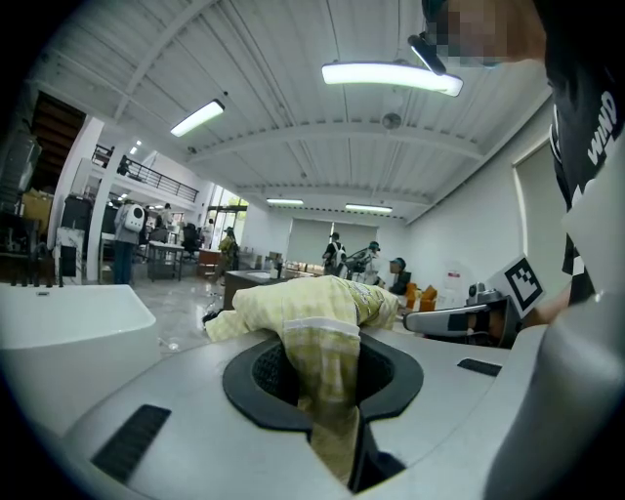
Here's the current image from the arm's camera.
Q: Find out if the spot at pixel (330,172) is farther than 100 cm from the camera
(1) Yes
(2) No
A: 1
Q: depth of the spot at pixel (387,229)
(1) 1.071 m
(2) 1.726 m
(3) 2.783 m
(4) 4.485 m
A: 4
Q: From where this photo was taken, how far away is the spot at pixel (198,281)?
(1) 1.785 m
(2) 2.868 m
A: 2
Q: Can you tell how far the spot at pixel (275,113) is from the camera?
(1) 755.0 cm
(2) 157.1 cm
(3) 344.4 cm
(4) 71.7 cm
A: 2
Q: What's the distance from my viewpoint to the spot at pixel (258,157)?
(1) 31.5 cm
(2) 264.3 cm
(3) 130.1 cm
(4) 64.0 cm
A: 2
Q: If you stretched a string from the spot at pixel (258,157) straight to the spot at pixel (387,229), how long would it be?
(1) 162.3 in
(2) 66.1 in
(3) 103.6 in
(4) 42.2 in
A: 1
